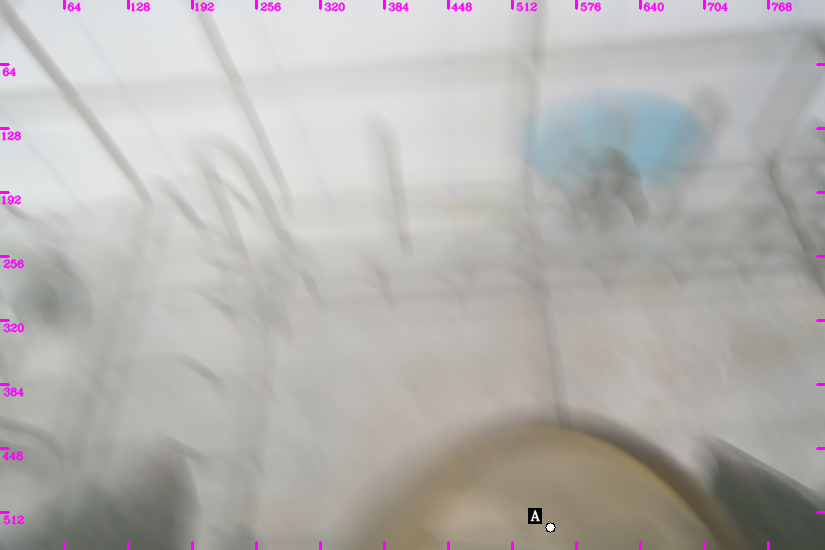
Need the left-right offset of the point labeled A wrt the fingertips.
right: 0.017 metres
